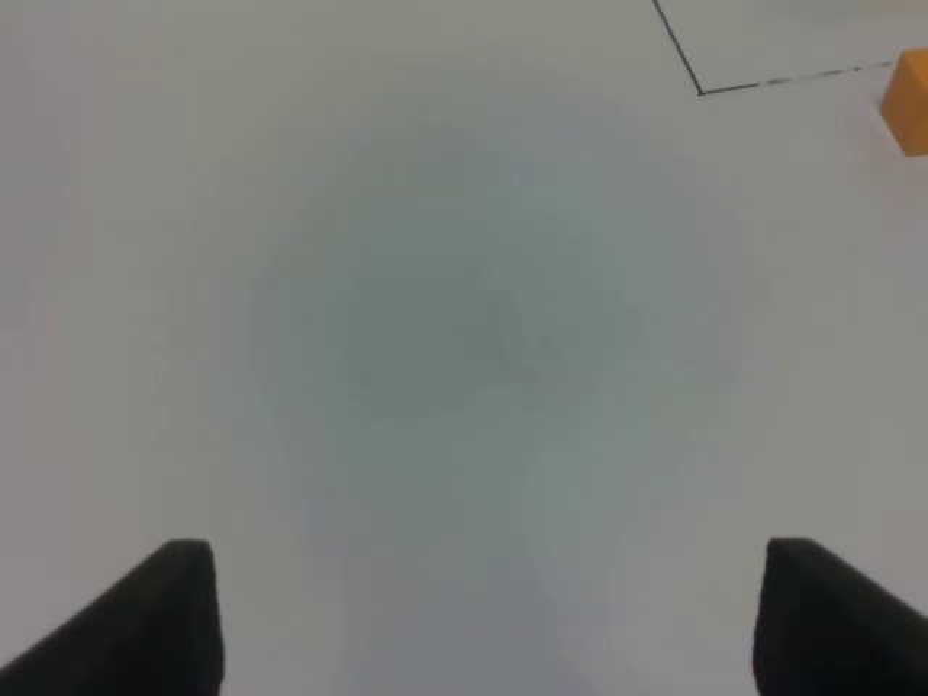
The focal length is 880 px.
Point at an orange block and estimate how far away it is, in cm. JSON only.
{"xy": [904, 109], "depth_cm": 46.8}
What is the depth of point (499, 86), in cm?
52.0
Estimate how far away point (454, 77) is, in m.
0.528
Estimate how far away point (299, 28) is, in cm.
56.4
